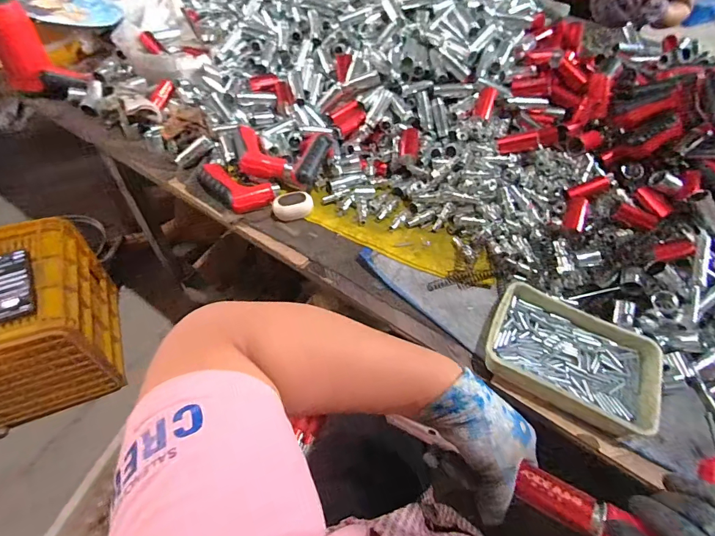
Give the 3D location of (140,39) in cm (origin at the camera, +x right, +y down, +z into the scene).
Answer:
(-42.8, -45.2, 77.3)

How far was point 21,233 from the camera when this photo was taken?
0.884m

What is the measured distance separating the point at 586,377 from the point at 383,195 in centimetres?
40.5

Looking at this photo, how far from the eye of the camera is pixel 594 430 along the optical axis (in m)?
0.474

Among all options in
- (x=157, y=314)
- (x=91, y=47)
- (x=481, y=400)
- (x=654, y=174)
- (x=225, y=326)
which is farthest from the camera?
(x=157, y=314)

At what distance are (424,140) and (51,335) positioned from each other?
2.690 ft

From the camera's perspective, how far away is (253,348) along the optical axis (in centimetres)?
28.9

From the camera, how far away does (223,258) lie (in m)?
1.106

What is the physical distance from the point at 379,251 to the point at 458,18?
0.481 m

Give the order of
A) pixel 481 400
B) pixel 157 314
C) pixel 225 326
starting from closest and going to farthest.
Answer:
pixel 225 326 → pixel 481 400 → pixel 157 314

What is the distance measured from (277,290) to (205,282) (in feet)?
0.710

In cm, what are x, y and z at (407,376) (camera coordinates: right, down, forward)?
(4.1, 8.9, 31.9)

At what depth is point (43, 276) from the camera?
821 millimetres

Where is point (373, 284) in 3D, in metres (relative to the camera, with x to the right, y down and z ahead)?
(0.024, 0.024, 0.583)

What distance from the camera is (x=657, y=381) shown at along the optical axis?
488mm

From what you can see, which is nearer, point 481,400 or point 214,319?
point 214,319

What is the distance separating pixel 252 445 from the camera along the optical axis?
9.31 inches

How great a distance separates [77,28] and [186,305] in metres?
0.734

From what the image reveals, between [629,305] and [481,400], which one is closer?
[481,400]

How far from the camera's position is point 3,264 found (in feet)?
2.631

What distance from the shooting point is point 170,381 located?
0.820 feet

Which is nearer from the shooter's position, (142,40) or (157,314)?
(142,40)

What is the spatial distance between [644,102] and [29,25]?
1.117 m
